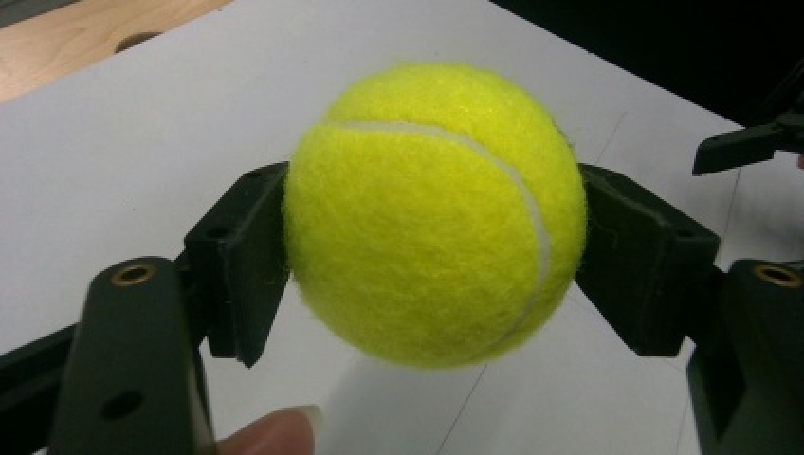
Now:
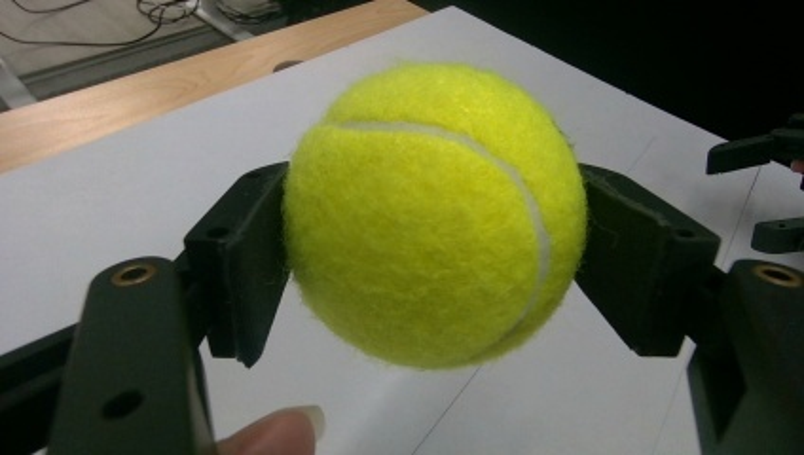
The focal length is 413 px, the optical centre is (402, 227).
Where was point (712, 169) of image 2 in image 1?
[700, 169]
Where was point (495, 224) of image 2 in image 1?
moved
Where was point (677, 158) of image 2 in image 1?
[651, 141]
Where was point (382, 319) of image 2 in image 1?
moved
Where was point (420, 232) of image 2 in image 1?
moved
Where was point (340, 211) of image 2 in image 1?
moved
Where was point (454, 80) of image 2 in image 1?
moved
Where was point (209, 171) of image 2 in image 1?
out of view
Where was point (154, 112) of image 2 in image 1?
out of view
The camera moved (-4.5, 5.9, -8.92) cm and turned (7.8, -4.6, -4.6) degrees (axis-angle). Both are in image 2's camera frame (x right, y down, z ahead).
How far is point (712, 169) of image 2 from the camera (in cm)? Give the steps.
Match in image 1: (700, 169)
Lens distortion: small
Corrected for the turn = (700, 169) rotated by (-7.8, 4.6, 4.6) degrees = (753, 250)
Disparity in y = 250 − 169 = 81 px
Pixels from centre = 250 − 227 = 23 px
Depth = (focal length × move down − pixels from centre × move ahead) / disparity = (413 × 5.9 − 23 × (-8.92)) / 81 = (2436.7 − (-205.16)) / 81 = 2641.86 / 81 = 32.6 cm
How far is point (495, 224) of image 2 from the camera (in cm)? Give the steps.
Match in image 1: it moved, so can't triangulate
Depth by eye ≈ 7.7 cm
